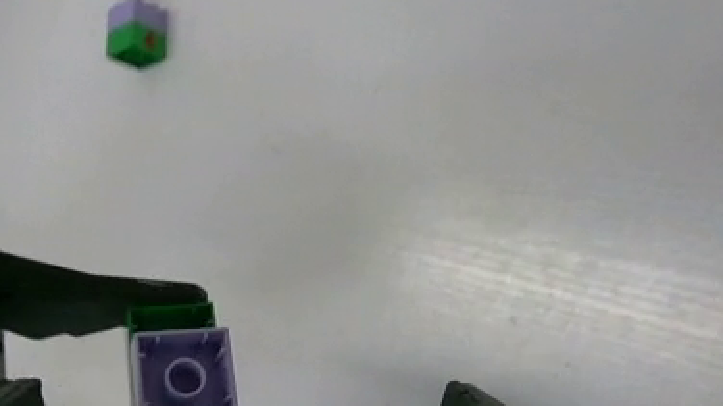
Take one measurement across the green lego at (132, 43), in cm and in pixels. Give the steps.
Real size ≈ 4.3 cm
Opposite edges: (108, 33), (163, 56)
Size in the image = √((163 - 108)² + (56 - 33)²) = 60 px
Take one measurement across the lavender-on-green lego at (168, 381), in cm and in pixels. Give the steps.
Real size ≈ 3.3 cm
Opposite edges: (131, 384), (232, 378)
Size in the image = √((232 - 131)² + (384 - 378)²) = 101 px
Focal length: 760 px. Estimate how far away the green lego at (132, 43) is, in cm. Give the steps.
Distance from the camera = focal length · real size / size in the image = 760 · 4.3 / 60 = 54.5 cm
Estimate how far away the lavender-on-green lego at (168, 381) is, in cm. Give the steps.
Distance from the camera = focal length · real size / size in the image = 760 · 3.3 / 101 = 24.8 cm
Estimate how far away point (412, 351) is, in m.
0.397
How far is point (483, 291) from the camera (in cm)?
37.4
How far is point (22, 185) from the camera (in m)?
0.678
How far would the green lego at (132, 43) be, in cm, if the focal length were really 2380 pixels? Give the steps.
Distance from the camera = focal length · real size / size in the image = 2380 · 4.3 / 60 = 170.6 cm
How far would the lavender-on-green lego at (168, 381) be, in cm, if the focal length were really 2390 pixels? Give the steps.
Distance from the camera = focal length · real size / size in the image = 2390 · 3.3 / 101 = 78.1 cm
